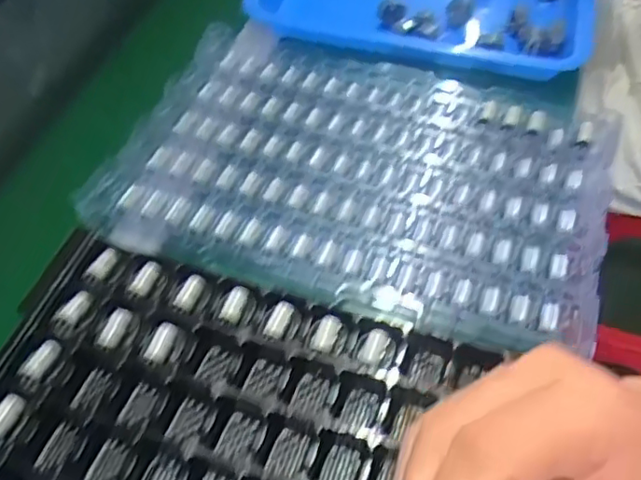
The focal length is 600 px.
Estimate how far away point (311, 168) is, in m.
0.45
